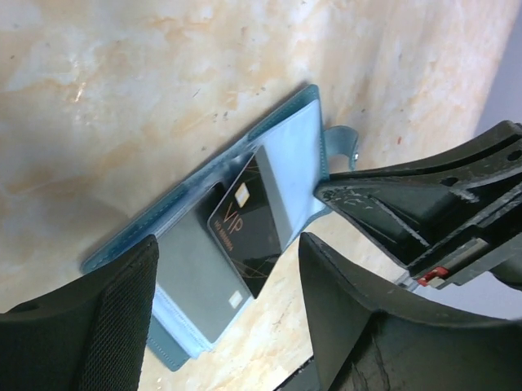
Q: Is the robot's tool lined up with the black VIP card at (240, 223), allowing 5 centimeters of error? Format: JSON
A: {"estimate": true}
